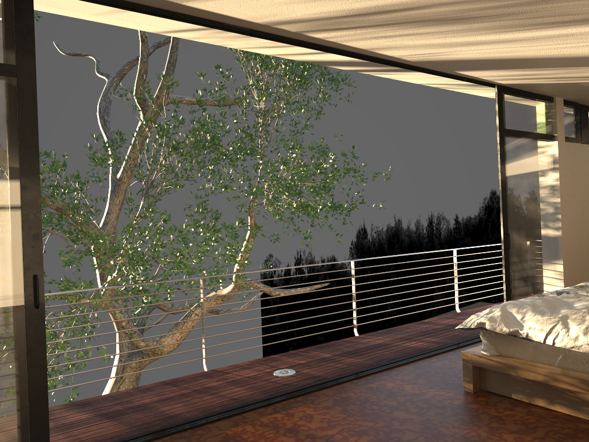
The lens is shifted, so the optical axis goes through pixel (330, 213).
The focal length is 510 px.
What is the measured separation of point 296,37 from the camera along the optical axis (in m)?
3.53

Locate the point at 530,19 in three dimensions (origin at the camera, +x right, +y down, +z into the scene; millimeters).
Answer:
(1087, -1051, 2761)

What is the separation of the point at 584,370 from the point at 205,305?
9158mm

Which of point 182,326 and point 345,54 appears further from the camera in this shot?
point 182,326

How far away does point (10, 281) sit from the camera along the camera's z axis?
2.50 metres

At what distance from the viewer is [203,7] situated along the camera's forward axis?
9.52ft

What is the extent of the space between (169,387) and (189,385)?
14 centimetres

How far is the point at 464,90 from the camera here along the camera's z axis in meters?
5.78

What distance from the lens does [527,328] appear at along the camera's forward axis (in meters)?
3.18

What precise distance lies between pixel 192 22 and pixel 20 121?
1202 mm

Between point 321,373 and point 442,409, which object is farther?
point 321,373

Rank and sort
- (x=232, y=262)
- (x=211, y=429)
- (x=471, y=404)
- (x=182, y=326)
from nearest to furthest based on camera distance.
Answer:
(x=211, y=429), (x=471, y=404), (x=232, y=262), (x=182, y=326)

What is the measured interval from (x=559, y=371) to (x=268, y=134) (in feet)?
20.8

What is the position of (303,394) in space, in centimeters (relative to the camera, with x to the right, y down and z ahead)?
(-19, 126, 352)

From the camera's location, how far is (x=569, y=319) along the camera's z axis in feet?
10.0

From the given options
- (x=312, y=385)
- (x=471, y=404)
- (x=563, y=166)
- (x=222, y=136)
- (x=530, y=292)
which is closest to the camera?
(x=471, y=404)

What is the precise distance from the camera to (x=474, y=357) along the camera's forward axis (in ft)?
11.2

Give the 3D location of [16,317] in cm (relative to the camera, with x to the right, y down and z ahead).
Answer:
(-154, 52, 251)

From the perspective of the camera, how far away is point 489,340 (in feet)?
11.2

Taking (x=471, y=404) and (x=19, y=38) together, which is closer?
(x=19, y=38)

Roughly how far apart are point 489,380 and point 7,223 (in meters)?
3.02

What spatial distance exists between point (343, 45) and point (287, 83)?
168 inches

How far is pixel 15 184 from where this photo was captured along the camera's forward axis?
2.52 meters
